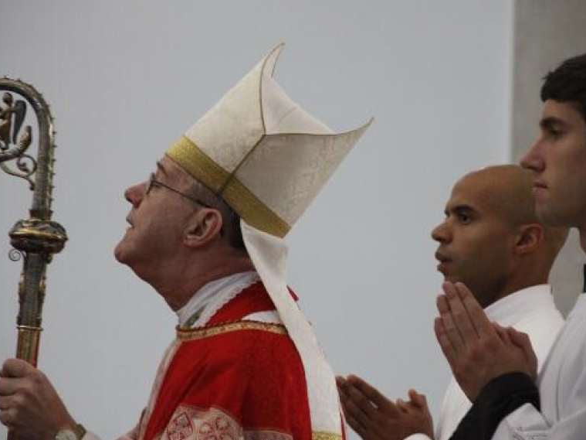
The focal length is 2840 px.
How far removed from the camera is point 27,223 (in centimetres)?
724

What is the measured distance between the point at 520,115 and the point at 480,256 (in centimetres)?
468

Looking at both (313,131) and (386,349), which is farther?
(386,349)

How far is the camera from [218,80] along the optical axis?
47.2 feet

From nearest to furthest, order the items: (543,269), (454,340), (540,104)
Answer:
(454,340), (543,269), (540,104)

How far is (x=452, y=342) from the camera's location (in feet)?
20.1

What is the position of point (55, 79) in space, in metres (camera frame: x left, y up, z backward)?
(1.21, 0.72, -14.56)

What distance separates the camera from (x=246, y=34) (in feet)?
47.6

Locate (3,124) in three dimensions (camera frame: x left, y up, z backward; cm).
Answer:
(76, 25, -744)

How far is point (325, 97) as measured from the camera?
46.9 feet

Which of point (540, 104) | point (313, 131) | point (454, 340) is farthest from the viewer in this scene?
point (540, 104)

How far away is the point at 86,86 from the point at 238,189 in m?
7.31

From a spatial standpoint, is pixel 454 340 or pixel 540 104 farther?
pixel 540 104

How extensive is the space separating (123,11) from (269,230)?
7.50m

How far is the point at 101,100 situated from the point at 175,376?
7888mm

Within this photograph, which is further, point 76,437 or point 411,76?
point 411,76

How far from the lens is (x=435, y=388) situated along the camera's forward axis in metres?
13.7

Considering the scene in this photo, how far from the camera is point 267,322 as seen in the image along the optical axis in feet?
22.4

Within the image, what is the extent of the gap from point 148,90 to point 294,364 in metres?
7.84

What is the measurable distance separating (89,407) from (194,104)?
1662mm

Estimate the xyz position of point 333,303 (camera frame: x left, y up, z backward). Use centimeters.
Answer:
(-20, -41, -1401)

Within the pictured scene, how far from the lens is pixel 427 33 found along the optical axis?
47.0 ft

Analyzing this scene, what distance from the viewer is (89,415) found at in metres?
13.9
